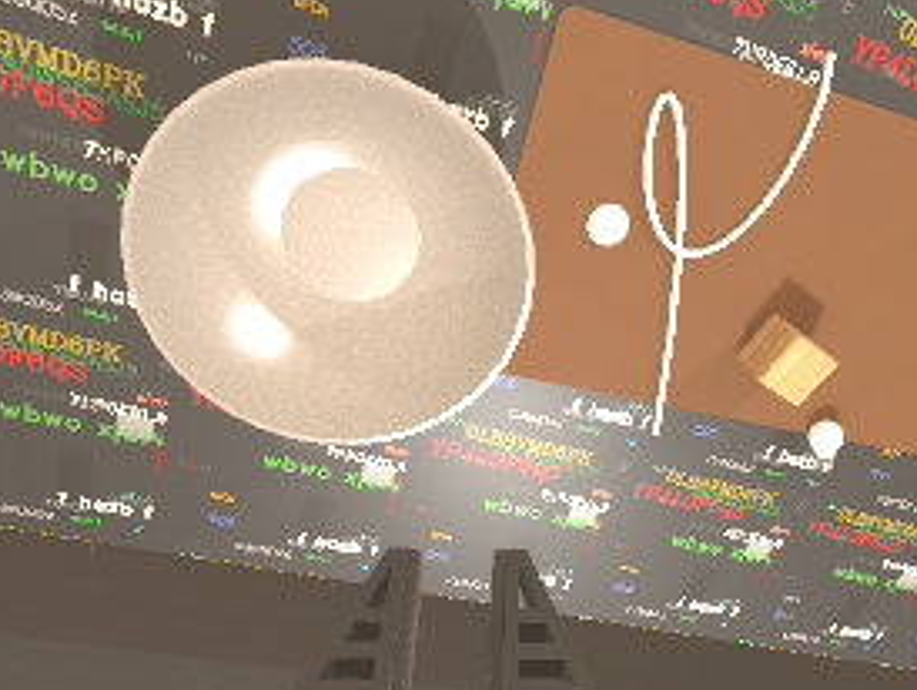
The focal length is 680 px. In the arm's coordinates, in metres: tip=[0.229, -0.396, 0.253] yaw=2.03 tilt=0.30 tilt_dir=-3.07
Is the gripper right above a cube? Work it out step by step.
Cube: pixel (784, 360)
Where the gripper would land: (436, 212)
Offset right in the image ≈ 0.206 m
Offset up in the image ≈ -0.084 m
Image right, in the arm's axes = (cos(yaw), sin(yaw)) = (cos(2.03), sin(2.03)) = (-0.443, 0.896)
Image up, in the arm's axes = (-sin(yaw), cos(yaw)) = (-0.896, -0.443)
Move = offset right * image right + offset up * image up = 0.206 * (-0.443, 0.896) + (-0.084) * (-0.896, -0.443) = (-0.016, 0.222) m
Goal = tip + move = (0.229, -0.396) + (-0.016, 0.222) = (0.213, -0.174) m
Distance to move = sqrt((-0.016)^2 + 0.222^2) = 0.223 m
Lined up (within 0.02 m)? 0.223 >= 0.02, so no
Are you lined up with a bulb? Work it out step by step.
Bulb: pixel (824, 443)
Where the gripper would land: (436, 212)
Offset right in the image ≈ 0.258 m
Offset up in the image ≈ -0.158 m
Image right, in the arm's axes = (cos(yaw), sin(yaw)) = (cos(2.03), sin(2.03)) = (-0.443, 0.896)
Image up, in the arm's axes = (-sin(yaw), cos(yaw)) = (-0.896, -0.443)
Move = offset right * image right + offset up * image up = 0.258 * (-0.443, 0.896) + (-0.158) * (-0.896, -0.443) = (0.027, 0.301) m
Goal = tip + move = (0.229, -0.396) + (0.027, 0.301) = (0.256, -0.095) m
Distance to move = sqrt(0.027^2 + 0.301^2) = 0.302 m
Lined up (within 0.02 m)? 0.302 >= 0.02, so no
